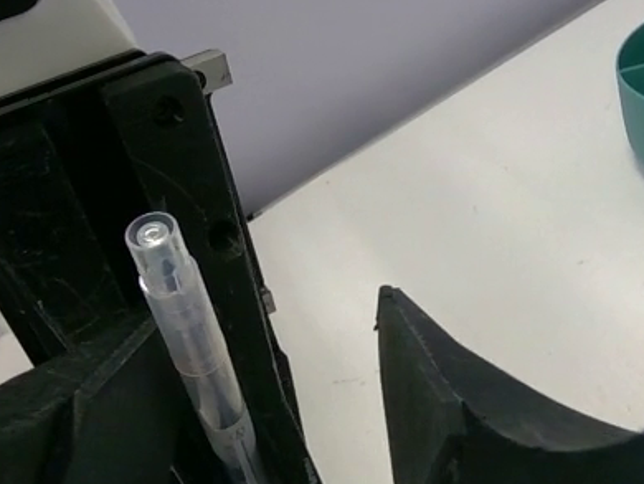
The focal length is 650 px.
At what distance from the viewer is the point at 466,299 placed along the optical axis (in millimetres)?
538

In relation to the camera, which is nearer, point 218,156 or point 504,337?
point 218,156

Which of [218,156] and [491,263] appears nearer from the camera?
[218,156]

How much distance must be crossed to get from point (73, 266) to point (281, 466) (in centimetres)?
6.3

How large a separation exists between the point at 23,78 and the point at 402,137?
60.3 centimetres

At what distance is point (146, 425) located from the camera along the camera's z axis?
0.108 metres

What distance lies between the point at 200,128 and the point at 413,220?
0.492m

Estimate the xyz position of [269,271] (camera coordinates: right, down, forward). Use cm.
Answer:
(-5.3, 3.0, 66.1)

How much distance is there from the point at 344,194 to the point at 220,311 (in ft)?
1.825

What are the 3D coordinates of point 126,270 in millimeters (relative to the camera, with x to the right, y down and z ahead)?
(-45, 6, 148)

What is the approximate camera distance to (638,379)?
437 millimetres

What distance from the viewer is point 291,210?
71.7 centimetres

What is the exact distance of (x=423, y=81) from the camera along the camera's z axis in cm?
79.9

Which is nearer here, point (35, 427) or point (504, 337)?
point (35, 427)

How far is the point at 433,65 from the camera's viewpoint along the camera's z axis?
0.792 metres

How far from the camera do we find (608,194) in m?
0.554

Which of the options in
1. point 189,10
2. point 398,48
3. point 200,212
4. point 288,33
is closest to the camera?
point 200,212

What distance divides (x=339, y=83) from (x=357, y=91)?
0.089 ft

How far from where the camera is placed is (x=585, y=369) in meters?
0.456

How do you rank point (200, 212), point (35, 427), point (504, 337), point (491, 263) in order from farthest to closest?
point (491, 263) > point (504, 337) > point (200, 212) > point (35, 427)

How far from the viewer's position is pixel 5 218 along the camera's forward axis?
0.136 meters

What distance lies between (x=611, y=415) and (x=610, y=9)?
1.676 feet

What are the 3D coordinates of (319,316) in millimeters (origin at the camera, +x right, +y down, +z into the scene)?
(-3, 67, 593)
